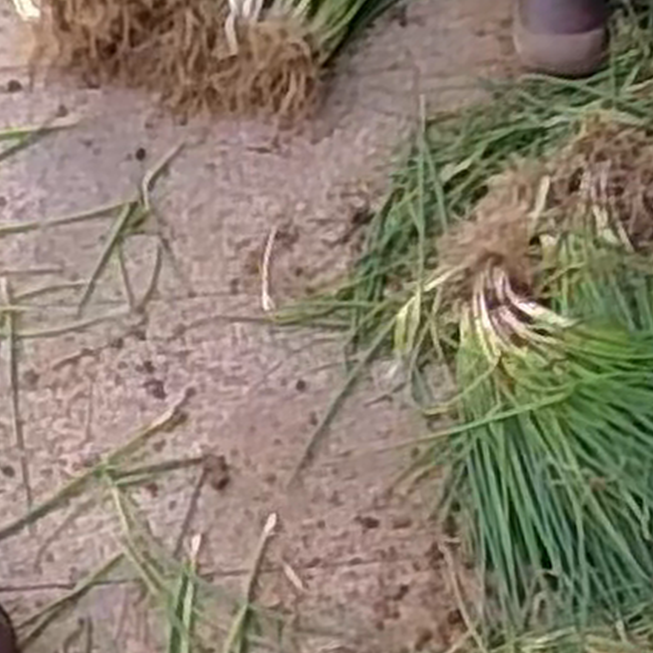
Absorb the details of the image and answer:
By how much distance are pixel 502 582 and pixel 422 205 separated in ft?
1.361

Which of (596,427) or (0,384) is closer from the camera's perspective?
(596,427)

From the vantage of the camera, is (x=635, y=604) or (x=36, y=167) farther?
(x=36, y=167)

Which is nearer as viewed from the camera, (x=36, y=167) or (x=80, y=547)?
(x=80, y=547)

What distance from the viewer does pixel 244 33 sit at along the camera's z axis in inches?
50.40

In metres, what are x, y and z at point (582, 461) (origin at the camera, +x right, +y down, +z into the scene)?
(0.220, 0.115, 0.990)

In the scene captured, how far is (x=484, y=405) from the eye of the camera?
41.39 inches

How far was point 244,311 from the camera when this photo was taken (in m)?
1.196

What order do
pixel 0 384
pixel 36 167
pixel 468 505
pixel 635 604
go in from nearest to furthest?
pixel 635 604
pixel 468 505
pixel 0 384
pixel 36 167

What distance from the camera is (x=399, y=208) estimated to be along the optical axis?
1223mm

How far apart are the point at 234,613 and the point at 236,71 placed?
590 mm

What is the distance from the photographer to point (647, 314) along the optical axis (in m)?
1.063

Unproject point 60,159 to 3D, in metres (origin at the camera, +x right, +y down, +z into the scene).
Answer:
(-0.277, -0.174, 1.333)

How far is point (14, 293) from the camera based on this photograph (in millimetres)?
1245

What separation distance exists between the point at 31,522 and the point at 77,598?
0.091 metres

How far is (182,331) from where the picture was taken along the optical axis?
119.2cm

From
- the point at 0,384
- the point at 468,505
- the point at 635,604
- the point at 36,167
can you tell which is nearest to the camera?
the point at 635,604

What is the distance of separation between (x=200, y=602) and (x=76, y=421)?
23.1 centimetres

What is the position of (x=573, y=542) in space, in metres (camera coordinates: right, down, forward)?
(0.208, 0.183, 0.968)

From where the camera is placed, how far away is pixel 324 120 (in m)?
1.308

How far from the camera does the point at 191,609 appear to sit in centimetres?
102.3

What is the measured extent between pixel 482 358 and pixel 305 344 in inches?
7.38

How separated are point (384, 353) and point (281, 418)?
0.117m
